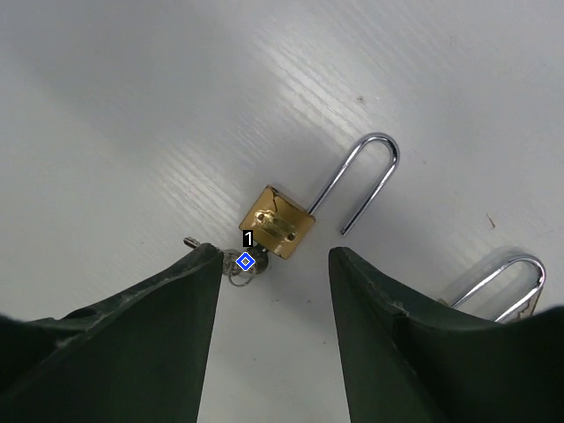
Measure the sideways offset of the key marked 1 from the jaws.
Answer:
left: 1.6 cm
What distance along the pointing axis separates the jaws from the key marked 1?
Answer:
1.6 cm
